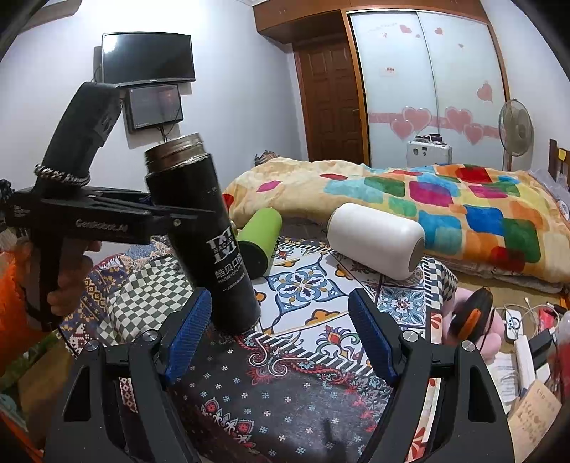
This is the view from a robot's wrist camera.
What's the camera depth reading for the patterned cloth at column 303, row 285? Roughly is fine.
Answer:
It's roughly 30 cm from the lens.
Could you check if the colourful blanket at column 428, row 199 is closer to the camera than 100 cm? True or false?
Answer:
True.
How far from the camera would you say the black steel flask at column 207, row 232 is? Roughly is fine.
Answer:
Approximately 17 cm.
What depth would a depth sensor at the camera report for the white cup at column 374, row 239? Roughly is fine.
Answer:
The depth is 26 cm.
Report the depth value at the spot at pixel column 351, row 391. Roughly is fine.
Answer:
15 cm.
